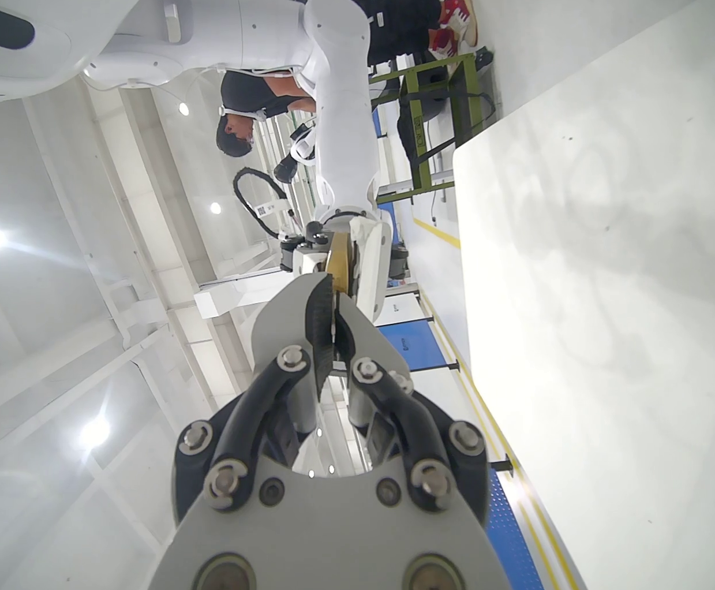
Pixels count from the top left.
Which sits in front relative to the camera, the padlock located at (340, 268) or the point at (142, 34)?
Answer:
the padlock located at (340, 268)
